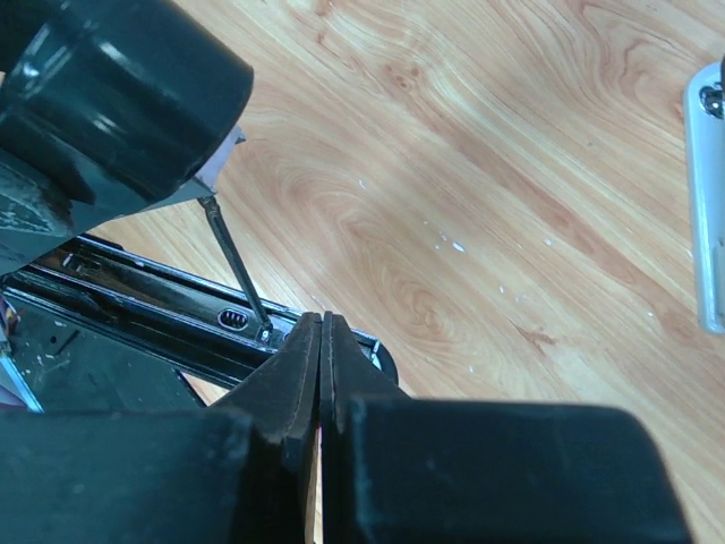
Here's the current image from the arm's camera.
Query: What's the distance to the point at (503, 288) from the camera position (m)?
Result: 0.316
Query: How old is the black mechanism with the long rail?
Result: The photo doesn't show how old it is, so I can't tell.
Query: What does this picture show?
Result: A close view from above of a wood-grain surface with a long black rail-like mechanism on it, a pale object at the right edge, and dark gripper fingers at the bottom.
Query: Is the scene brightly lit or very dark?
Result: Brightly lit
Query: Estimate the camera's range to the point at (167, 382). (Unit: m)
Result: 0.366
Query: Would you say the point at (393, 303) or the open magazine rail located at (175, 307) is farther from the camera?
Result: point at (393, 303)
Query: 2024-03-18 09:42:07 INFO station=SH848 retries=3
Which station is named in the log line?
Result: The station in the log line is SH848.
